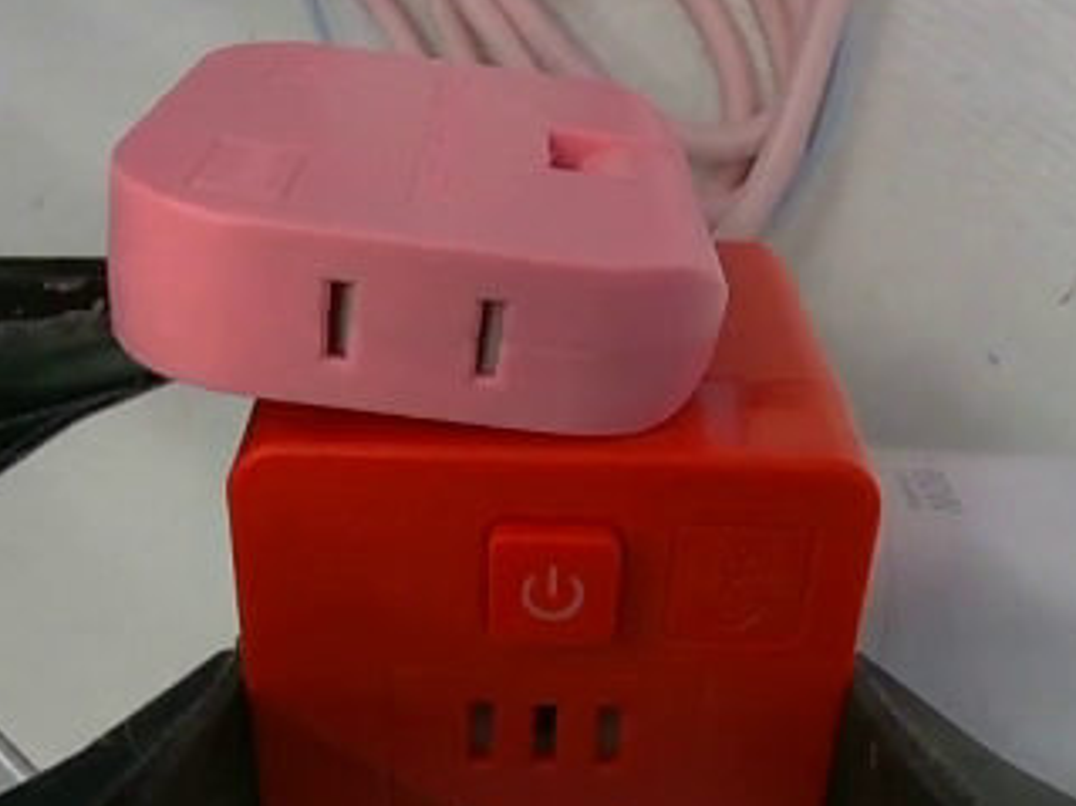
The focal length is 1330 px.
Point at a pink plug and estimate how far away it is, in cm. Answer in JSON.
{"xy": [376, 231], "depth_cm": 10.7}
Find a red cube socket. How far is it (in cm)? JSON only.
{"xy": [548, 666], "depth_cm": 12.6}
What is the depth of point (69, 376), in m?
0.142
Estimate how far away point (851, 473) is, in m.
0.117
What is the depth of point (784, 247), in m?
0.276
